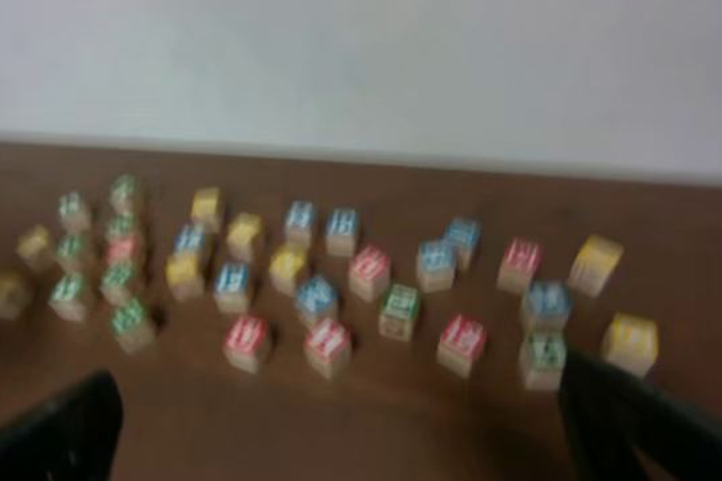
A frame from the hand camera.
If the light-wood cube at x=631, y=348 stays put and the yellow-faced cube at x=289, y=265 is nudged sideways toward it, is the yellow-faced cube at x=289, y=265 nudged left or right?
right

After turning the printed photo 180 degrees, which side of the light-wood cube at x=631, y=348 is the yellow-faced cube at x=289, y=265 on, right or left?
right

